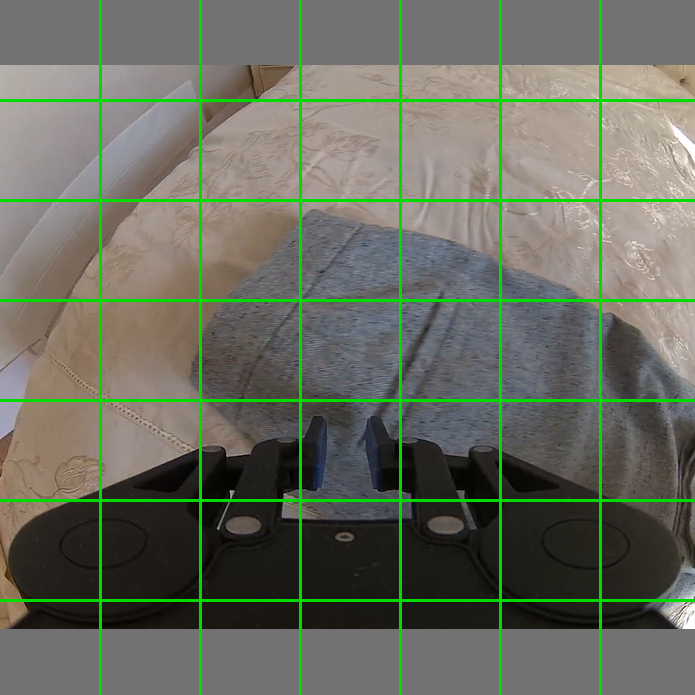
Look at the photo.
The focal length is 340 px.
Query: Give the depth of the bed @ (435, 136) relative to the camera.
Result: 33.2 cm
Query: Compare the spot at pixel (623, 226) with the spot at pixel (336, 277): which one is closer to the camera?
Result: The spot at pixel (336, 277)
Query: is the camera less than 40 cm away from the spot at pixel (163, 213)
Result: Yes
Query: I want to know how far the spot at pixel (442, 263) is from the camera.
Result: 20.8 cm
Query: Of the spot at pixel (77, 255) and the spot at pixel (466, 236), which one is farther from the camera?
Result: The spot at pixel (77, 255)
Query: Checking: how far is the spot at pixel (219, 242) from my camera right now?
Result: 27.5 cm
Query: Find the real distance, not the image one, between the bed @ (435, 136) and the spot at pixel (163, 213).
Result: 31.3 cm
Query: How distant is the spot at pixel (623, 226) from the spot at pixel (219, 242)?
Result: 43.7 cm
